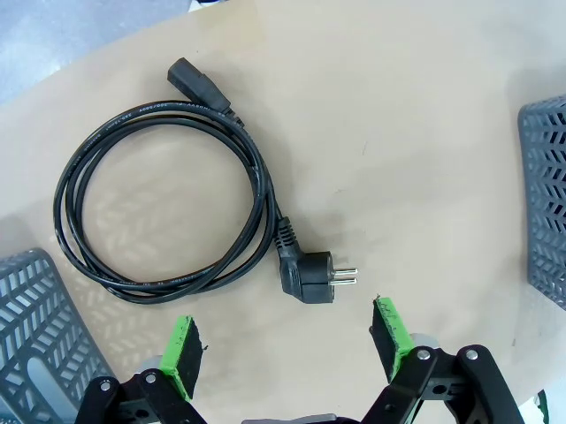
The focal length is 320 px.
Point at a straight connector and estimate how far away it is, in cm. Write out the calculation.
Pixel: (196, 81)
Endpoints: (199, 105), (216, 85)
Apparent size = sqrt((216 - 199)^2 + (105 - 85)^2) = 26 px
True size ≈ 1.6 cm
Distance from the camera = focal length * true size / apparent size = 320 * 1.6 / 26 = 19.7 cm
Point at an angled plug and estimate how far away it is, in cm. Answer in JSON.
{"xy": [309, 273], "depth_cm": 21.1}
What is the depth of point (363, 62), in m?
0.209
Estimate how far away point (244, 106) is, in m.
0.209
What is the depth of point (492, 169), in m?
0.241
